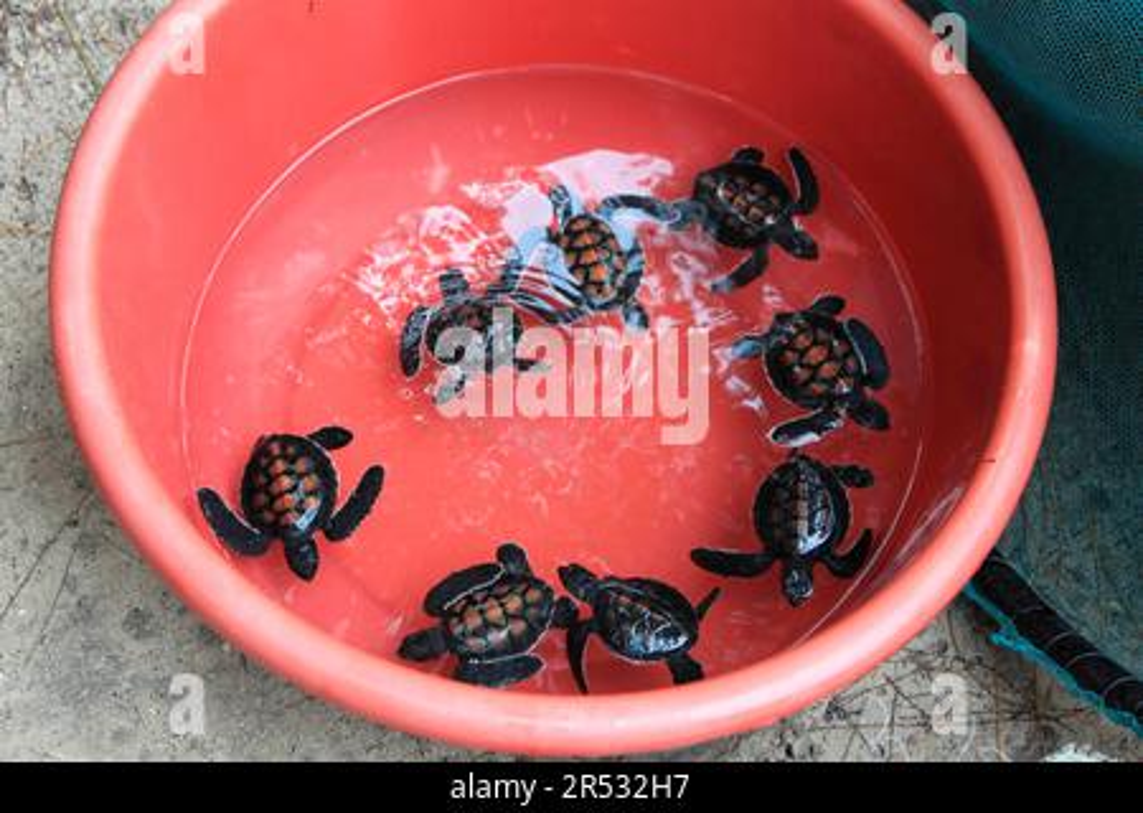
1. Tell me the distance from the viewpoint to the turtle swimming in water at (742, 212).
About 83.6 centimeters.
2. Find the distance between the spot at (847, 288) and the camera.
About 84.6 centimeters.
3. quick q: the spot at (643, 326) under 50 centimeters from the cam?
No.
